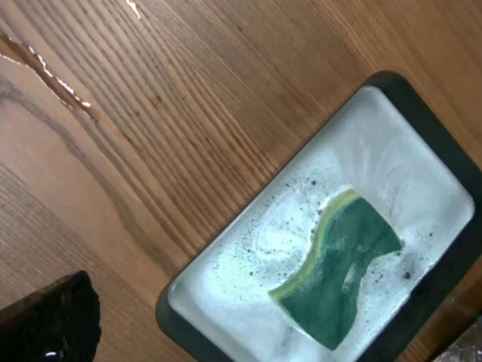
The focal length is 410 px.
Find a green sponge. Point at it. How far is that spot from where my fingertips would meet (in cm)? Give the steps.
Where the fingertips would meet: at (299, 293), depth ≈ 9.5 cm
Green sponge: at (354, 237), depth ≈ 37.1 cm
Ahead = object depth - fingertip depth = 37.1 - 9.5 = 27.6 cm
Right of the fingertips ≈ 4.7 cm
Down from the fingertips ≈ 4.7 cm
Total distance = sqrt(ahead^2 + right^2 + down^2) = sqrt(27.6^2 + 4.7^2 + 4.7^2) = 28.4 cm
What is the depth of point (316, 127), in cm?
36.4
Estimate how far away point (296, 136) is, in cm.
35.9
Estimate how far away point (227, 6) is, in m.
0.34
